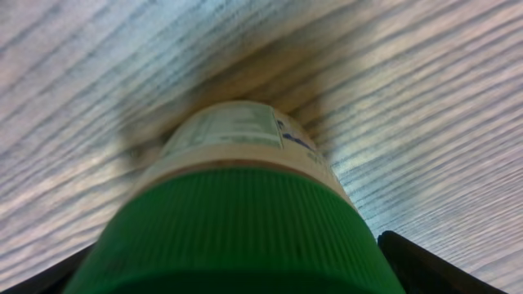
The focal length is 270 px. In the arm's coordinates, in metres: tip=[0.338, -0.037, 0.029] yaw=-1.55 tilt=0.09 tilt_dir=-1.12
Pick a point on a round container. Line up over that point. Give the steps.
Round container: pixel (237, 221)
Spot straight below the gripper: (253, 192)
Gap right in the picture ~ -0.006 m
Gap up in the picture ~ 0.034 m (measured parallel to the ground, though from here the point appears below the landing spot)
Picture right, in the arm's axes = (cos(yaw), sin(yaw)) = (cos(-1.55), sin(-1.55)) = (0.021, -1.000)
Picture up, in the arm's axes = (-sin(yaw), cos(yaw)) = (1.000, 0.021)
Move = gap right * picture right + gap up * picture up = -0.006 * (0.021, -1.000) + 0.034 * (1.000, 0.021) = (0.034, 0.007) m
Target = tip + move = (0.338, -0.037) + (0.034, 0.007) = (0.372, -0.030) m
Length of the move = sqrt(0.034**2 + 0.007**2) = 0.035 m
Lined up before moving (within 0.02 m)? 0.035 >= 0.02, so no
